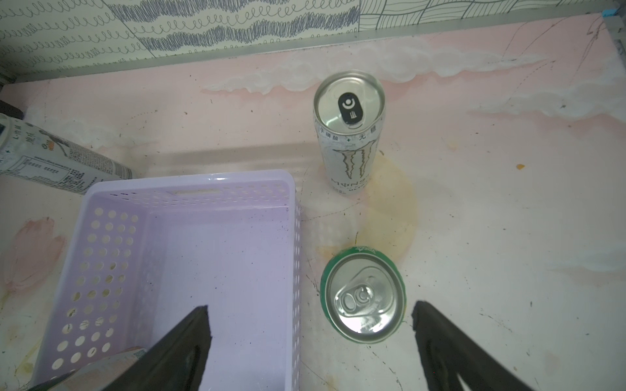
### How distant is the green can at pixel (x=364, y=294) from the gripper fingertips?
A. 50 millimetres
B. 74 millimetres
B

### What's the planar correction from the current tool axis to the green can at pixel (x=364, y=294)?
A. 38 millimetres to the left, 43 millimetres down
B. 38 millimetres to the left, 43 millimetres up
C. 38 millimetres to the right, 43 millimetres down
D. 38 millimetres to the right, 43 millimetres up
C

